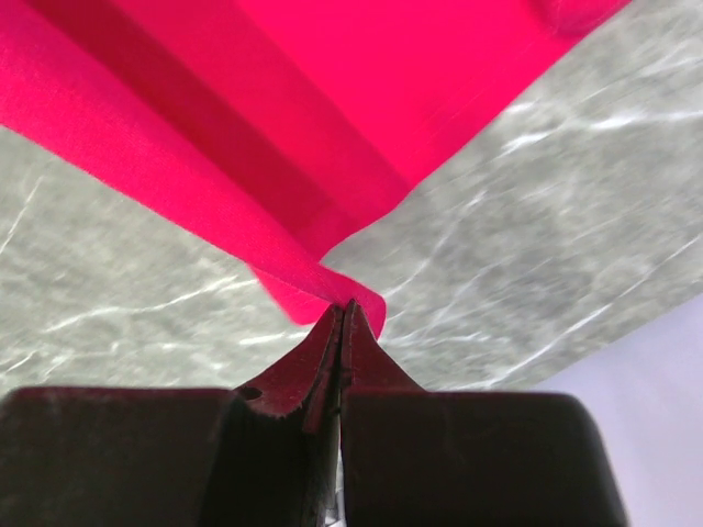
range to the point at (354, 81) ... 0.166 metres
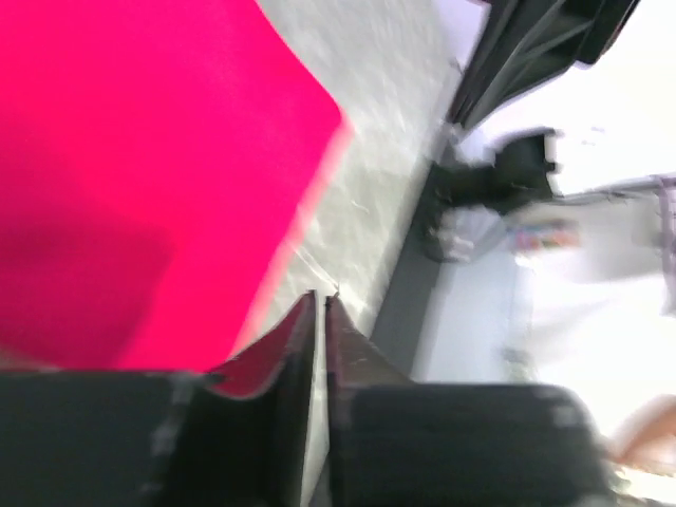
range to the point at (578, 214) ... 0.948 metres
